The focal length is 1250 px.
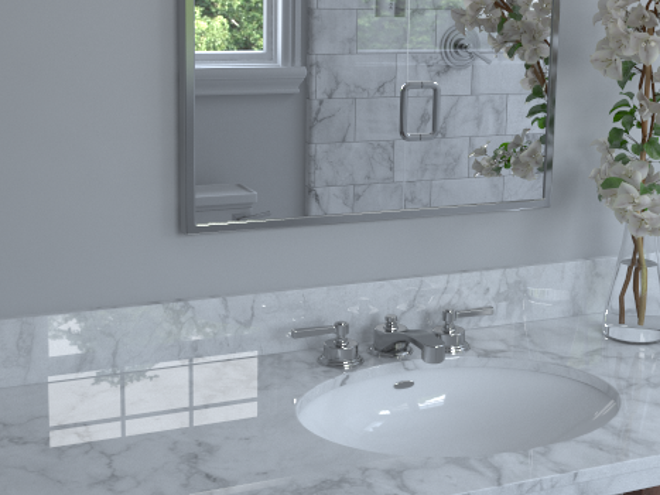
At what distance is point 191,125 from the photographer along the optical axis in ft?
6.61

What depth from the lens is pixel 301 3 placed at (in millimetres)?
2041

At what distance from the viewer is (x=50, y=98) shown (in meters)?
1.95

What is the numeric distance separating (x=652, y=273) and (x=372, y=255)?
0.50m

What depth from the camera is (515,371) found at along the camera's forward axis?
7.09 feet

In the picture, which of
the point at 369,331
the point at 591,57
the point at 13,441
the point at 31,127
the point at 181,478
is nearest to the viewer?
the point at 181,478

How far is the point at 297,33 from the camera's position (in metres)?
2.05

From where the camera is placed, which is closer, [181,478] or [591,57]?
[181,478]

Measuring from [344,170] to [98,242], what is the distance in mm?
421

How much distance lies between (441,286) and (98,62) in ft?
2.38

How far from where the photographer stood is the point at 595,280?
94.5 inches

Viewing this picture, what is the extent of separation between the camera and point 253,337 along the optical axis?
7.06 feet

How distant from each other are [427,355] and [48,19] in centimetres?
78

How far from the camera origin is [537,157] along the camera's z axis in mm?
2278

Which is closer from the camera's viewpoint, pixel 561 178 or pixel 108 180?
pixel 108 180

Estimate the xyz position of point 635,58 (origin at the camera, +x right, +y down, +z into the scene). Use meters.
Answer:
(0.51, -0.32, 2.07)

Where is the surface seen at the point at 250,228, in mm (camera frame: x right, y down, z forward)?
(-129, -32, 2094)

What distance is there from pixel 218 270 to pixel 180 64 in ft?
1.15

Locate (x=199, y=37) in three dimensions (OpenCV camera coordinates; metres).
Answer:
(-0.20, -0.33, 1.99)

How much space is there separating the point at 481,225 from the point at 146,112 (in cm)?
66

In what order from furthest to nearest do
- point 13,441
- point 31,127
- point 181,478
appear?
point 31,127
point 13,441
point 181,478

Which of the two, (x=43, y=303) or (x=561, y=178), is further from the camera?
(x=561, y=178)

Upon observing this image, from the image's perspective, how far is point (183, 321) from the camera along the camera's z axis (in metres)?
2.10
